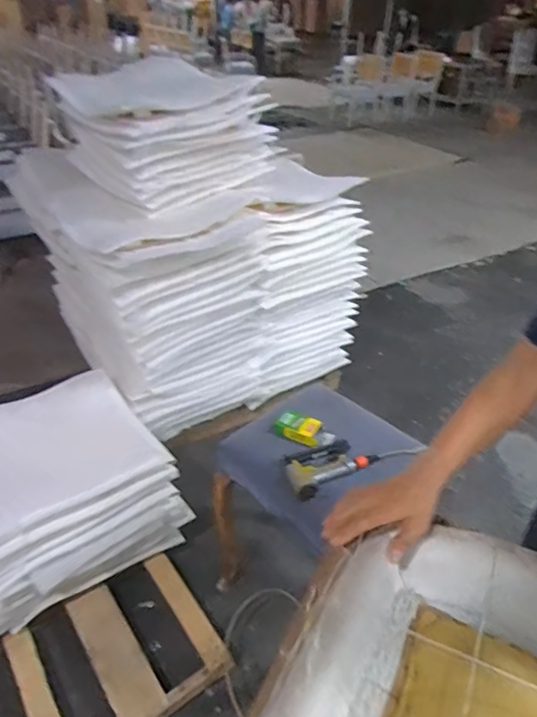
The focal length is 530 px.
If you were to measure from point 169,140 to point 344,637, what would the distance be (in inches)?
64.15

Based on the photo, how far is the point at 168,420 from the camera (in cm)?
220.2

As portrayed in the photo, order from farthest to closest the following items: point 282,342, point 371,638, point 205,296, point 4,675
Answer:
point 282,342 → point 205,296 → point 4,675 → point 371,638

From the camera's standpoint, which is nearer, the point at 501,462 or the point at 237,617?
the point at 237,617

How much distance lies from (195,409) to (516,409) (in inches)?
63.66

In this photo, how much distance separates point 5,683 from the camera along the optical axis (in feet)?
5.13

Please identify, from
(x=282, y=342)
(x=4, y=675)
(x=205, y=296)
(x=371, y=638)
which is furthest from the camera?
(x=282, y=342)

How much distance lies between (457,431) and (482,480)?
77.47 inches

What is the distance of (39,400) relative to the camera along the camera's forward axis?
1832 mm

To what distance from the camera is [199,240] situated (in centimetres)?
183.5

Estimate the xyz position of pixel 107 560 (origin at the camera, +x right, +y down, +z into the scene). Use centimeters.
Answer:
(-51.4, 64.3, 168.1)

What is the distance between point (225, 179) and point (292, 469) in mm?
1216

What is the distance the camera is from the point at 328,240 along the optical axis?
2.18 metres

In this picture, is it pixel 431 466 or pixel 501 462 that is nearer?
pixel 431 466

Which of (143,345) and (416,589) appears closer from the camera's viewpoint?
(416,589)

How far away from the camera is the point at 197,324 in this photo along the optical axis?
203.3 centimetres

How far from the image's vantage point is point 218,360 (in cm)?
219.3

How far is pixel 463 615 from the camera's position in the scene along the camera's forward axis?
2.346ft

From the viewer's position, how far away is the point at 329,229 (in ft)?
7.08

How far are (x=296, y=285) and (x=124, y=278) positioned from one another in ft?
2.47

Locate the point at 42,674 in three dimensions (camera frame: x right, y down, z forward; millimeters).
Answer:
(-670, 935, 1564)

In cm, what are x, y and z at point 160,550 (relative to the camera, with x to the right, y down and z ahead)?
(-38.0, 67.3, 185.5)

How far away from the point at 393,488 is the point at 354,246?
171.8cm
